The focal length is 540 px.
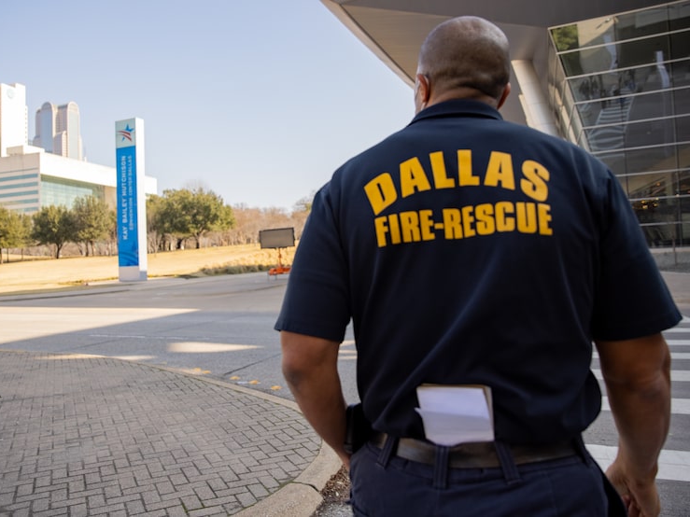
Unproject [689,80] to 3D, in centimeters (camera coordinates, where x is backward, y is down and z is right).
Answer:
(-2451, -789, 1527)

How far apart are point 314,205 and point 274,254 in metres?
45.2

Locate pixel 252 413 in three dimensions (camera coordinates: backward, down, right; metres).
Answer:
(-5.26, 1.51, -0.90)

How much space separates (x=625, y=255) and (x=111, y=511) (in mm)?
3218

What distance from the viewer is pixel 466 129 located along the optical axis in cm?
141

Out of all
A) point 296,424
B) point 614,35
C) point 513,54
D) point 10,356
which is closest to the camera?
point 296,424

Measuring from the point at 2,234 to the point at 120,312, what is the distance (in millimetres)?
57333

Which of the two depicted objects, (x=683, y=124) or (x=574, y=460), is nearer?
(x=574, y=460)

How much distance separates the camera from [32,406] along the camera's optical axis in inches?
220

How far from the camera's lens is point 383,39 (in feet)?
95.8

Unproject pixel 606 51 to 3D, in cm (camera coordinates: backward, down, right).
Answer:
(-2503, -941, 1188)

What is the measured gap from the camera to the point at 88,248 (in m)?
75.2

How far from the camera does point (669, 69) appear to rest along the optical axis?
80.7 feet

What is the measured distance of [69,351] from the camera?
981 centimetres

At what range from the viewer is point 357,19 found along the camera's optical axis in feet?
85.5

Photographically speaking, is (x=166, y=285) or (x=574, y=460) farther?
(x=166, y=285)

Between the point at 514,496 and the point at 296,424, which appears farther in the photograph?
the point at 296,424

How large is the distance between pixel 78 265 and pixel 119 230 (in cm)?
2647

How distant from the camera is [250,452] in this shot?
4.20m

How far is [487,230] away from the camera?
1328mm

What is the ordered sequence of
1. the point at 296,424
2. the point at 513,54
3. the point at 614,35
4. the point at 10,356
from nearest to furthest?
the point at 296,424, the point at 10,356, the point at 614,35, the point at 513,54

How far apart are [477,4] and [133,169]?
2205 centimetres

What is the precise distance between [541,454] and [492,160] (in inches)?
28.6
